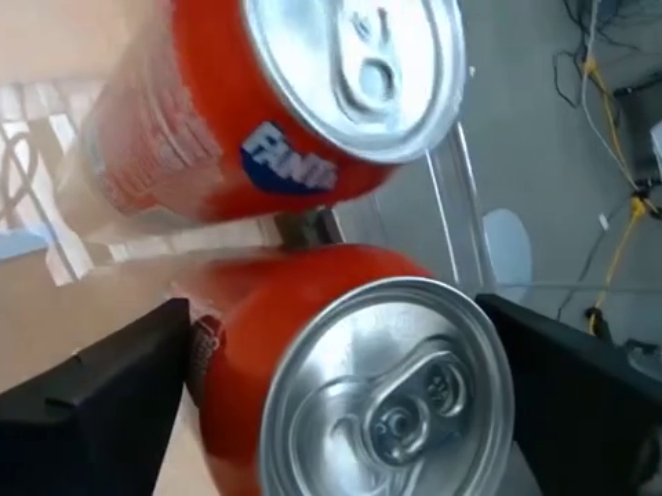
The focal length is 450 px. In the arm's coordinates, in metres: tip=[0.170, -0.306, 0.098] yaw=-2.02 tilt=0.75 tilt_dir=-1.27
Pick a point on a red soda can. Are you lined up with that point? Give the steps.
Red soda can: pixel (352, 386)
Spot straight below the gripper: (333, 320)
Gap right in the picture ≈ -0.015 m (as if seen from straight overhead; perspective puts the point's pixel right of the landing spot)
Gap up in the picture ≈ -0.011 m
Picture right, in the arm's axes = (cos(yaw), sin(yaw)) = (cos(-2.02), sin(-2.02)) = (-0.434, -0.901)
Picture up, in the arm's axes = (-sin(yaw), cos(yaw)) = (0.901, -0.434)
Move = gap right × picture right + gap up × picture up = -0.015 × (-0.434, -0.901) + (-0.011) × (0.901, -0.434) = (-0.003, 0.018) m
Goal = tip + move = (0.170, -0.306) + (-0.003, 0.018) = (0.167, -0.288) m
Length of the move = √((-0.003)² + 0.018²) = 0.018 m
Lined up (within 0.02 m)? 0.018 < 0.02, so yes
